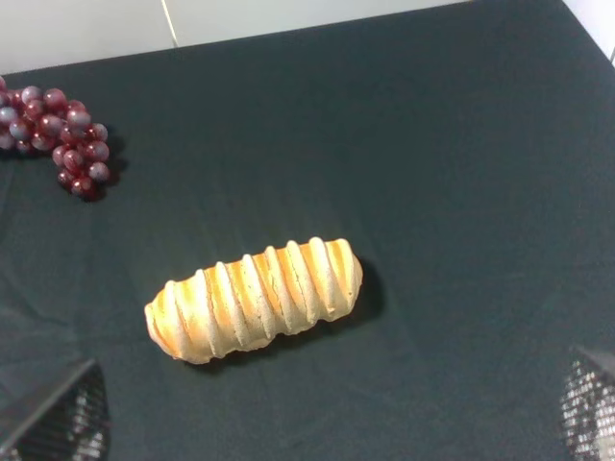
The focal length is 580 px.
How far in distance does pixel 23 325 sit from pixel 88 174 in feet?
0.47

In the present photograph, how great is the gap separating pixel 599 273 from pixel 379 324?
168 mm

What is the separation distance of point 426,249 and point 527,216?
8.8 centimetres

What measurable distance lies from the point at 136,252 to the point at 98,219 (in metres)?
0.05

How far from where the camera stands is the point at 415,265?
449 mm

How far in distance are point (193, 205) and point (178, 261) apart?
0.06m

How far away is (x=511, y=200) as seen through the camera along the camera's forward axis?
48.5 centimetres

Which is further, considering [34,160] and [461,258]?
[34,160]

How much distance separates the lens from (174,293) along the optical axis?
0.40 m

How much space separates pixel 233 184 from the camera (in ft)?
1.69

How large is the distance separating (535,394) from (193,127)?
378mm

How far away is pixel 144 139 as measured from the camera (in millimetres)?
558

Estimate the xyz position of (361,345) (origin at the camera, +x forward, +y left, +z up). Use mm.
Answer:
(409, -36, -79)

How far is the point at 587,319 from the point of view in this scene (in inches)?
16.22

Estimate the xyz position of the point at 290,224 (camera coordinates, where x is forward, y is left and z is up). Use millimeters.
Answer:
(481, 16, 6)

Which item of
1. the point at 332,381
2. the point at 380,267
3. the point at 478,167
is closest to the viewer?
the point at 332,381

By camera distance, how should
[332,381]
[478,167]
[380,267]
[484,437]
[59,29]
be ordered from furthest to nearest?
[59,29]
[478,167]
[380,267]
[332,381]
[484,437]

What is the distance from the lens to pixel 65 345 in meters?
0.42

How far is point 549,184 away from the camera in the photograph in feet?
1.62

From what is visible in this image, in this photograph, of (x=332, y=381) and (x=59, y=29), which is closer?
(x=332, y=381)

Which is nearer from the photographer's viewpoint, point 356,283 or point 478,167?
point 356,283

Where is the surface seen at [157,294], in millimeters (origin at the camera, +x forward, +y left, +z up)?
(444, 115, -47)

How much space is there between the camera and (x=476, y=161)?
0.52 meters
